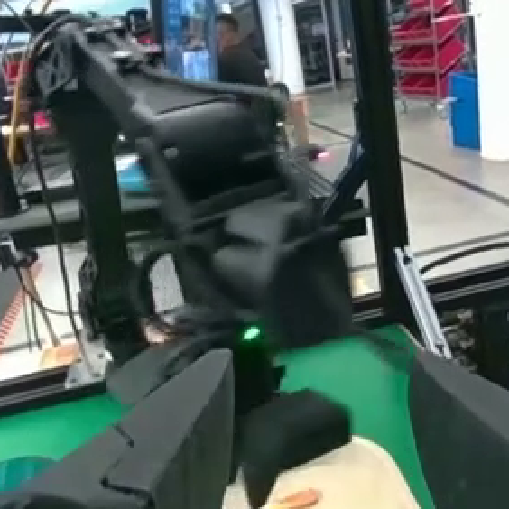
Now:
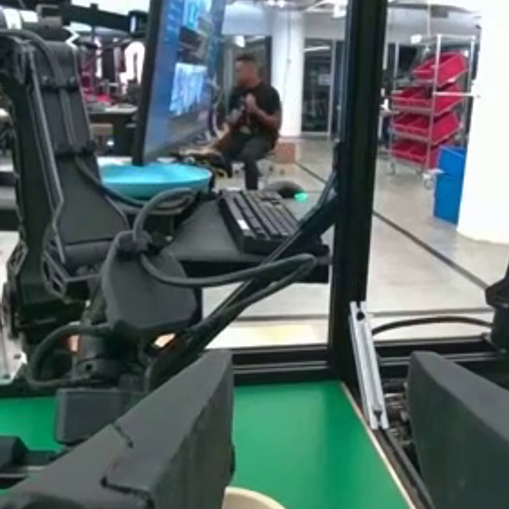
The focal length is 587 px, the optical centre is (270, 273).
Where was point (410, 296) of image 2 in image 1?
[449, 231]
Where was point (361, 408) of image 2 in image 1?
[424, 344]
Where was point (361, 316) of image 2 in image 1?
[407, 260]
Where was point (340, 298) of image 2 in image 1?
[384, 247]
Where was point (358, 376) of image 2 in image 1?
[414, 316]
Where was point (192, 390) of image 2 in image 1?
on the gripper
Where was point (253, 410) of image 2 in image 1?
[324, 364]
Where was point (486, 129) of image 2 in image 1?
[495, 49]
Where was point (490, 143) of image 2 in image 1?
[499, 60]
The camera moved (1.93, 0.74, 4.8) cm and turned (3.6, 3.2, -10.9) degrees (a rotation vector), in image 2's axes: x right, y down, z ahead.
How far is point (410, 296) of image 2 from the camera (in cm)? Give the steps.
In image 1: (449, 231)
Lens distortion: small
Corrected for the turn = (449, 231) rotated by (-3.6, -3.2, 10.9) degrees = (415, 299)
Parallax in x = 415 - 410 = 5 px, too small to triangulate
Estimated depth ≈ 345.1 cm
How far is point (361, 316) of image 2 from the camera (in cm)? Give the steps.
In image 1: (407, 260)
Lens distortion: small
Corrected for the turn = (407, 260) rotated by (-3.6, -3.2, 10.9) degrees = (370, 319)
Parallax in x = 370 - 361 = 9 px, too small to triangulate
Estimated depth ≈ 70.9 cm
